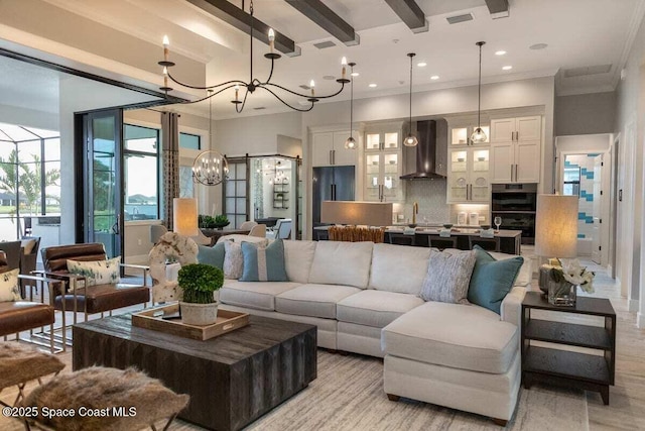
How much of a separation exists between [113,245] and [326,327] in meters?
4.57

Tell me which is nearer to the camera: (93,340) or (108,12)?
(93,340)

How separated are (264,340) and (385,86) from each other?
6198 millimetres

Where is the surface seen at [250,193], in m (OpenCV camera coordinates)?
(-1.73, -0.53, 10.49)

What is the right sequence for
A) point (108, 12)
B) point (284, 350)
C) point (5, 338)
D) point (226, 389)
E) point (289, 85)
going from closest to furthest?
point (226, 389) → point (284, 350) → point (5, 338) → point (108, 12) → point (289, 85)

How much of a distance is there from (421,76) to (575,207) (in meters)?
4.78

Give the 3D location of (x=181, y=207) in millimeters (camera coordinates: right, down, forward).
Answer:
(-1595, -91, 4949)

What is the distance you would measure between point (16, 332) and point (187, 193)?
716cm

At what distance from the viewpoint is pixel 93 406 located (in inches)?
68.7

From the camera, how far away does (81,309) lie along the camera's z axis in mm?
3908

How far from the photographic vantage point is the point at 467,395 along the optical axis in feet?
8.50

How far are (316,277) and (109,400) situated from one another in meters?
2.61

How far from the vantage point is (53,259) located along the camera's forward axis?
417cm

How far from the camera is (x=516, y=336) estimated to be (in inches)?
111

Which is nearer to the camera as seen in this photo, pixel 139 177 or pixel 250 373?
pixel 250 373

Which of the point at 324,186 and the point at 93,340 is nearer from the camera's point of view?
the point at 93,340

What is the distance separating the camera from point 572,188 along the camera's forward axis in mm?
9766

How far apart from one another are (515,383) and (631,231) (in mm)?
3549

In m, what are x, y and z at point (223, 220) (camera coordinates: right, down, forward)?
(-1.79, 0.09, 7.86)

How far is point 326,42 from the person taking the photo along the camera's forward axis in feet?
18.3

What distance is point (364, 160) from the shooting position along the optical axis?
8.68m

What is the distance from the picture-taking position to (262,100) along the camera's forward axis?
359 inches

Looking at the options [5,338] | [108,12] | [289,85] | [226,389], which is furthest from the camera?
[289,85]
